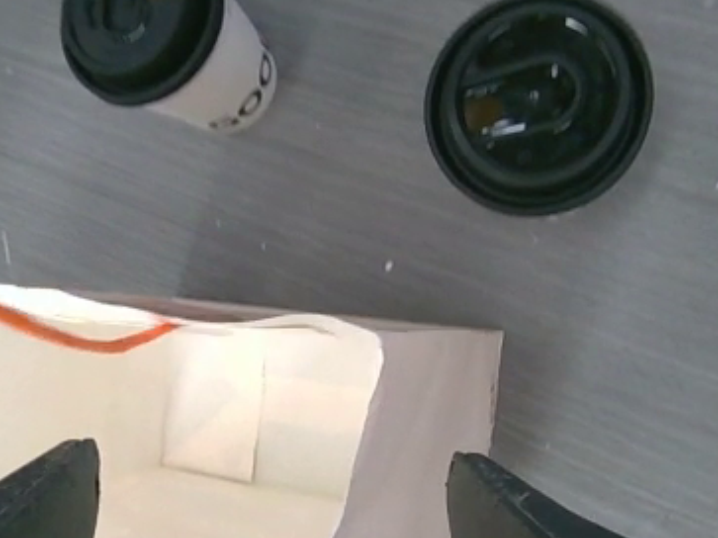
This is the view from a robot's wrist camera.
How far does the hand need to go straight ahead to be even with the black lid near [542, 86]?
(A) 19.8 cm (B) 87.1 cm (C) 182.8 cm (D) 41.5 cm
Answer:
(A) 19.8 cm
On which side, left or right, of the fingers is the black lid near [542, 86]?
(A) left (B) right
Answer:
(B) right
